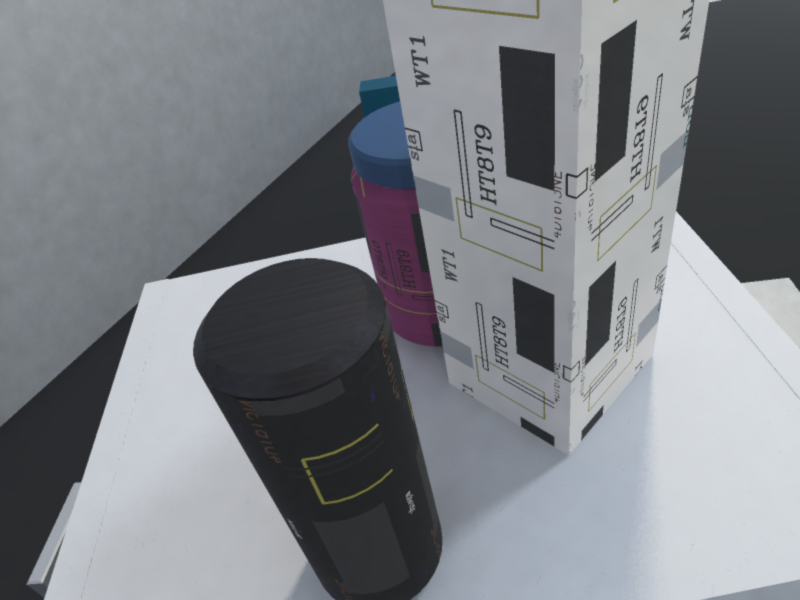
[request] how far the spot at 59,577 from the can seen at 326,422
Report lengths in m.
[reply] 0.192 metres
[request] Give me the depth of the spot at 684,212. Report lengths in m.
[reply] 2.652 metres
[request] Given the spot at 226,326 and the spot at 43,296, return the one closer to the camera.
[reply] the spot at 226,326
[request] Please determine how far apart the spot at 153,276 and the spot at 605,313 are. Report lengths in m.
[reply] 2.941 metres
